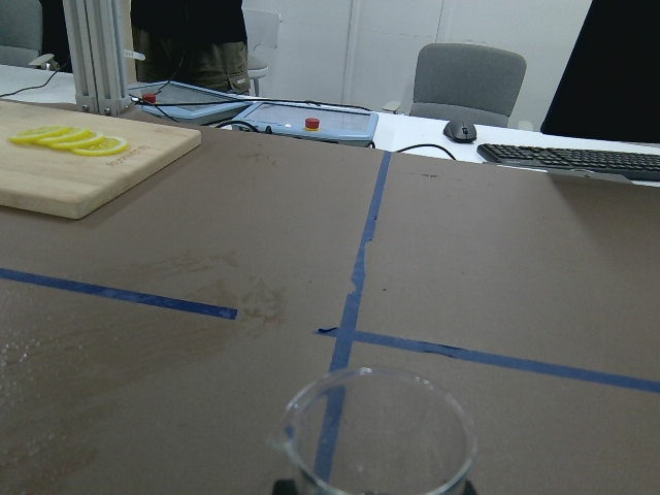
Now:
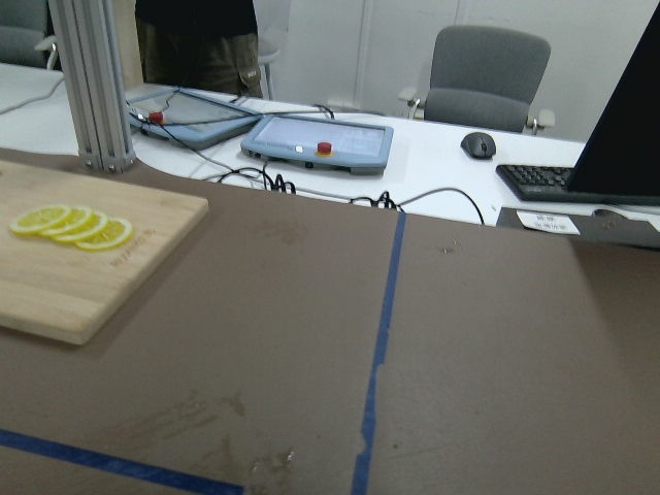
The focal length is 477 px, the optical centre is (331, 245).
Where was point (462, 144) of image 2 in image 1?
[444, 132]
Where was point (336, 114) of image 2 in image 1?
[323, 105]
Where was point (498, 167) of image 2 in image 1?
[479, 146]
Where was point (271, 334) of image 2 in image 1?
[263, 219]
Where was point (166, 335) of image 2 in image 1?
[160, 216]
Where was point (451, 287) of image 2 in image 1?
[435, 197]
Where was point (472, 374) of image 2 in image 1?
[457, 249]
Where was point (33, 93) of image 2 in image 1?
[28, 85]
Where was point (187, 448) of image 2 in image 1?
[181, 284]
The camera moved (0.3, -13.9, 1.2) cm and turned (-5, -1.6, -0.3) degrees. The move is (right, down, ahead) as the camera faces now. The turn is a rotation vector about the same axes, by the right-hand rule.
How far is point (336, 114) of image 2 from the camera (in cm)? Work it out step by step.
In image 1: (323, 105)
Lens distortion: small
Corrected for the turn = (323, 105) rotated by (5, 1.6, 0.3) degrees = (337, 58)
Disparity in y = 58 − 114 = -56 px
Pixels from centre = 58 − 245 = -187 px
Depth = (focal length × move down − pixels from centre × move ahead) / disparity = (477 × (-13.9) − (-187) × 1.2) / (-56) = (-6630.3 − (-224.4)) / (-56) = -6405.9 / (-56) = 114.4 cm
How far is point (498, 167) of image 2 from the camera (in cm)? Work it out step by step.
In image 1: (479, 146)
Lens distortion: small
Corrected for the turn = (479, 146) rotated by (5, 1.6, 0.3) degrees = (498, 101)
Disparity in y = 101 − 167 = -66 px
Pixels from centre = 101 − 245 = -144 px
Depth = (focal length × move down − pixels from centre × move ahead) / disparity = (477 × (-13.9) − (-144) × 1.2) / (-66) = (-6630.3 − (-172.8)) / (-66) = -6457.5 / (-66) = 97.8 cm
